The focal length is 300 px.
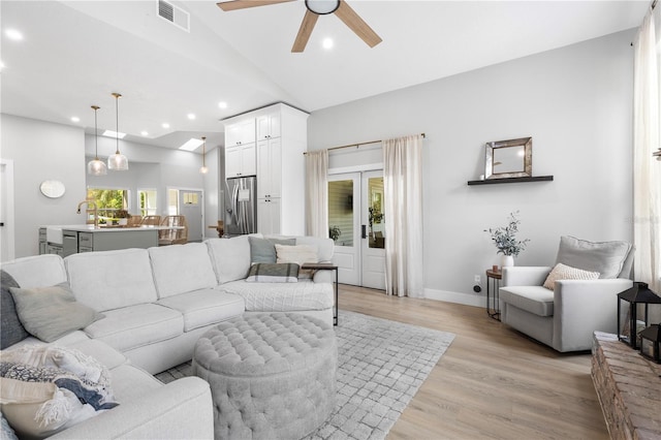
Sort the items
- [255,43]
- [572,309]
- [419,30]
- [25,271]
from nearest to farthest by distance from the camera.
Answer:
[25,271]
[572,309]
[419,30]
[255,43]

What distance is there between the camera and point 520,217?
373cm

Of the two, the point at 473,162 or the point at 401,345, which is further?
the point at 473,162

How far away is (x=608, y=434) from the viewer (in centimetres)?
167

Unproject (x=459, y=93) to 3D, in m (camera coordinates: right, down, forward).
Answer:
(1.77, -1.74, 4.12)

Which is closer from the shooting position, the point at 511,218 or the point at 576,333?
the point at 576,333

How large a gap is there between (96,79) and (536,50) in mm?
5841

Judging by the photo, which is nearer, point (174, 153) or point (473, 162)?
point (473, 162)

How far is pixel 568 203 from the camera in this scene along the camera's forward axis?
3.45 metres

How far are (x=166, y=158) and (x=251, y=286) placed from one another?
292 inches

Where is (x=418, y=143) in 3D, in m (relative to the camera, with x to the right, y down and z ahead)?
(1.28, -1.11, 4.32)

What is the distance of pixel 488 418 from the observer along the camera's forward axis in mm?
1816

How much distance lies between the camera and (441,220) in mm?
4277

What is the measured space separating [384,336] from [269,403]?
177 centimetres

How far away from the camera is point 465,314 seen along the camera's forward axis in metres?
3.70

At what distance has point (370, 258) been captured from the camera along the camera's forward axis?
5.02 m

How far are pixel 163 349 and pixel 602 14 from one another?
506cm

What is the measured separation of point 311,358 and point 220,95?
4693 millimetres

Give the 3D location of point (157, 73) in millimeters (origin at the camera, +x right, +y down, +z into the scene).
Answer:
(-2446, -2066, 4230)

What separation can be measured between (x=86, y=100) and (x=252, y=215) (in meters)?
3.35

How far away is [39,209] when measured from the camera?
234 inches

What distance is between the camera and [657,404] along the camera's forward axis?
139cm

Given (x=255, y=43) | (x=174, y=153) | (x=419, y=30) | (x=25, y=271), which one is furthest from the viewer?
(x=174, y=153)
